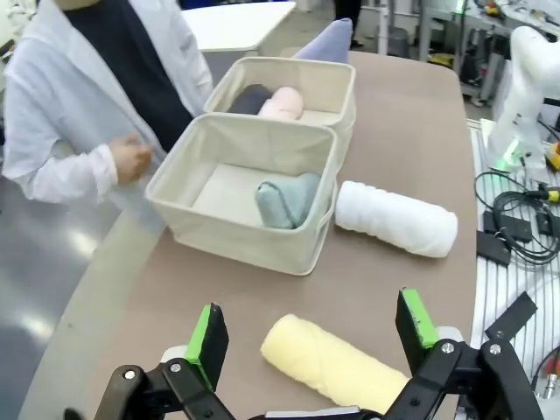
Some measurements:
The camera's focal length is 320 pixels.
With the gripper opened to 3.8 cm, will the white roll near (418, 227) fit between the fingers? -> no
How far back from the lens is the white roll near (418, 227)? -> 47 cm
How far does the yellow roll near (300, 349) lie from the point of view of this shot? -> 39 cm
